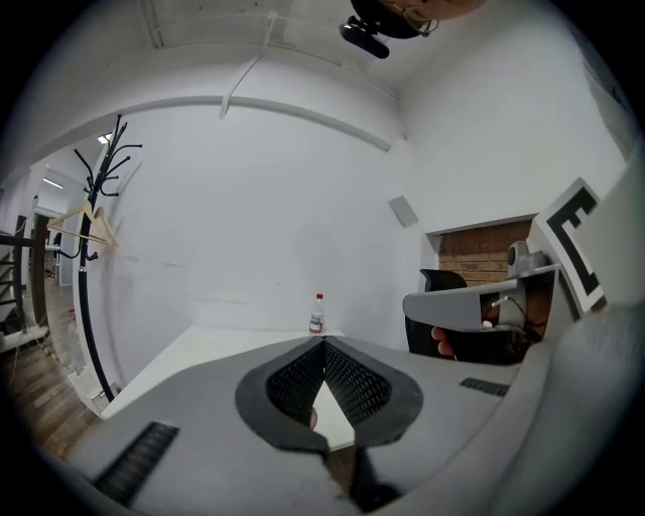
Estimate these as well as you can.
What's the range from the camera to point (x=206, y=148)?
0.678 m

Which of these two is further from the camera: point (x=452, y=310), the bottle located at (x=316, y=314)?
the bottle located at (x=316, y=314)

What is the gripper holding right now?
The gripper isn't holding anything.

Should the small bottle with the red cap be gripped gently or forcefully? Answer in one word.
Gently

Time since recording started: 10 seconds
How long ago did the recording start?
10 seconds ago

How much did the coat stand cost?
Can't tell from the photo.

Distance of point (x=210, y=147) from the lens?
0.686 m

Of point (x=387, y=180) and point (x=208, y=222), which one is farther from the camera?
point (x=387, y=180)

